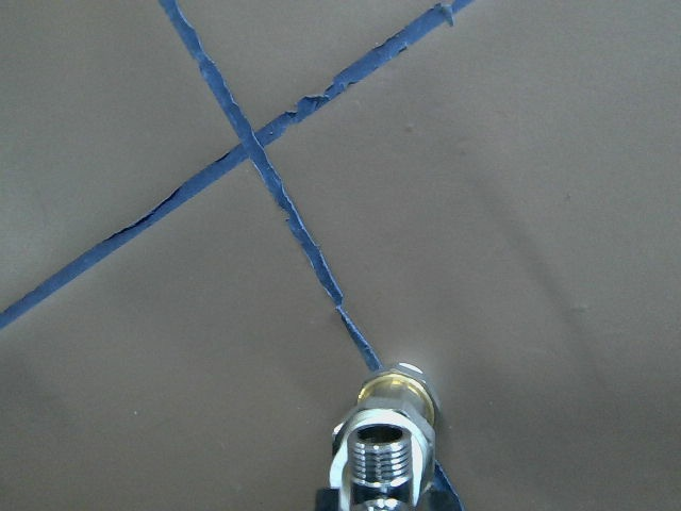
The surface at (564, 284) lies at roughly 24.7 cm from the camera.
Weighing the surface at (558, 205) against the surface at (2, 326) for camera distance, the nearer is the surface at (558, 205).
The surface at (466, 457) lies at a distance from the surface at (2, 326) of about 31.4 cm.
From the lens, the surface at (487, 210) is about 25.4 cm away.
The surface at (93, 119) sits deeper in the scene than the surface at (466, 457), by 4.4 cm.
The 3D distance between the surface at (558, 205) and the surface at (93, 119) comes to 27.8 cm.
